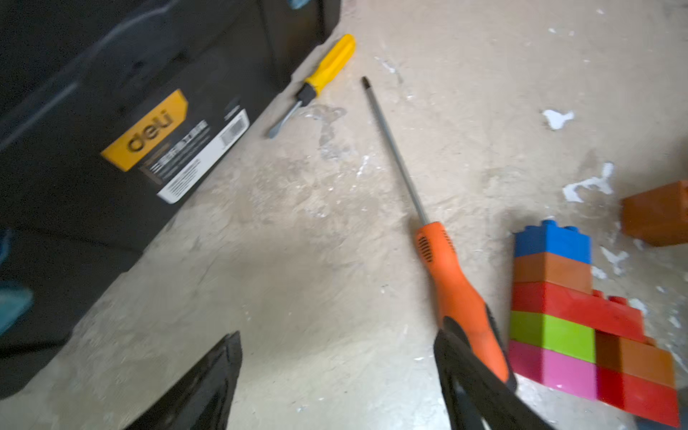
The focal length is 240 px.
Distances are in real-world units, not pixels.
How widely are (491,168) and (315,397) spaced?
0.729ft

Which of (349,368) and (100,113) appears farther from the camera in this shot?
(349,368)

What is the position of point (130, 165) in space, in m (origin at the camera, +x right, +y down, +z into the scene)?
(-0.118, -0.024, 0.135)

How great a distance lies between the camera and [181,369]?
16.5cm

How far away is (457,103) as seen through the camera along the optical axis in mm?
235

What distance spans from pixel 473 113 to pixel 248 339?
0.267 metres

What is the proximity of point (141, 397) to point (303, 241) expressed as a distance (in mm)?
143

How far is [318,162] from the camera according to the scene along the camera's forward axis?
0.696 ft

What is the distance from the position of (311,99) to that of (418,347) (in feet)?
0.688

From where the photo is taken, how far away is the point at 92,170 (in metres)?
0.119

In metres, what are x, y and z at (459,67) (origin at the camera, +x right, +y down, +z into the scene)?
(0.121, -0.138, 0.248)

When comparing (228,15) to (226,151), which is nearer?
(228,15)

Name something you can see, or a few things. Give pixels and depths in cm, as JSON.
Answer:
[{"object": "orange-handled screwdriver", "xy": [457, 290], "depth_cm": 16.1}, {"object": "yellow-handled screwdriver", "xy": [327, 67], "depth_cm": 22.3}]

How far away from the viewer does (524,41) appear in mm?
261

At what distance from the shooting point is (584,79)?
248 mm

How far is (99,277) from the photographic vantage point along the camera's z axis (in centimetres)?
15.8

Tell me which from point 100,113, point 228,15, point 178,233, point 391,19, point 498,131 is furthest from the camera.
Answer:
point 391,19

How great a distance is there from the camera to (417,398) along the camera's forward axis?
16.5 cm
